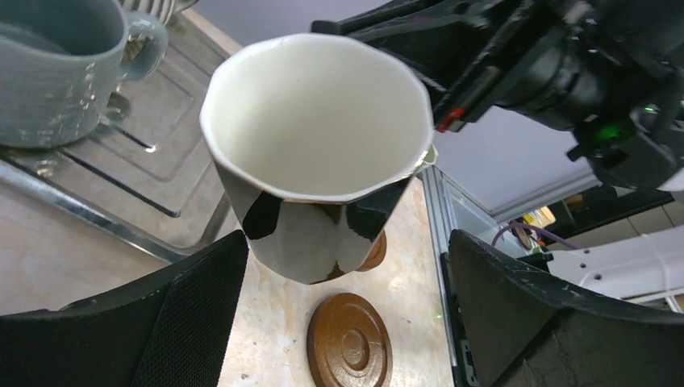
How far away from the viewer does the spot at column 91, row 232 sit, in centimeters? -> 23.5
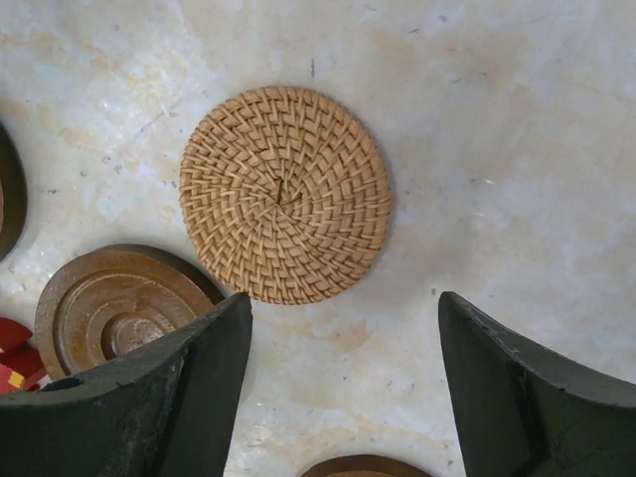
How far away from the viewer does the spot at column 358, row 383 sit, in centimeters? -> 21.8
